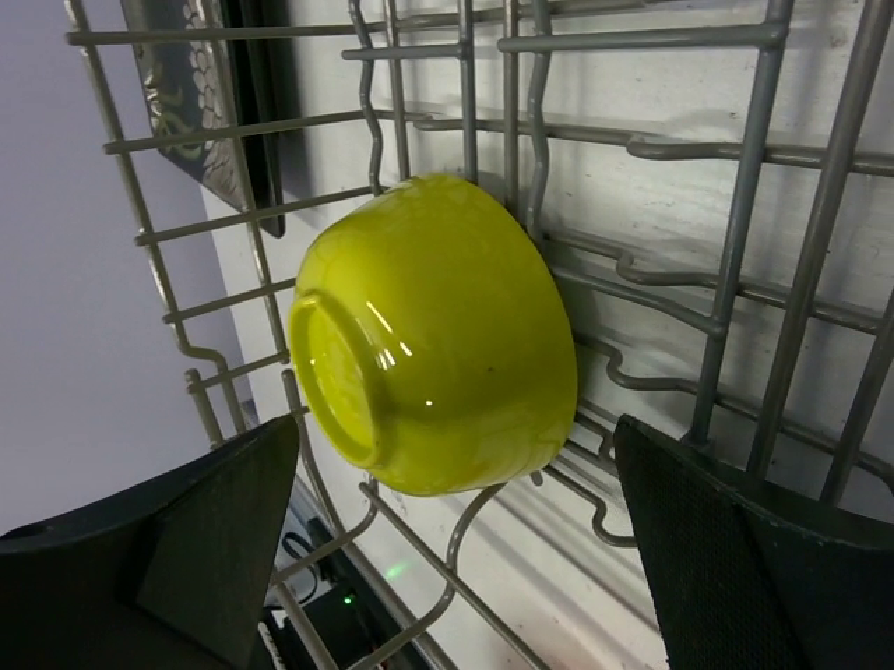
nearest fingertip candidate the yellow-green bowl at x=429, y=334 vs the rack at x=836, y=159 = the yellow-green bowl
